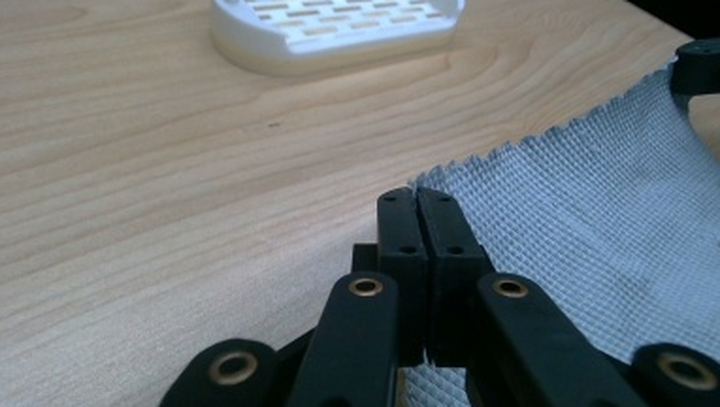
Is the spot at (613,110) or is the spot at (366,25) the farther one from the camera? The spot at (366,25).
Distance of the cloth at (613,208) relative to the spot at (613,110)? Around 1.9in.
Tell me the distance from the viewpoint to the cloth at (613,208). Around 7.2in.
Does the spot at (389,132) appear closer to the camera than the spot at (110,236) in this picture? No.
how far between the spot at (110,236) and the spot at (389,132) Around 4.9in.
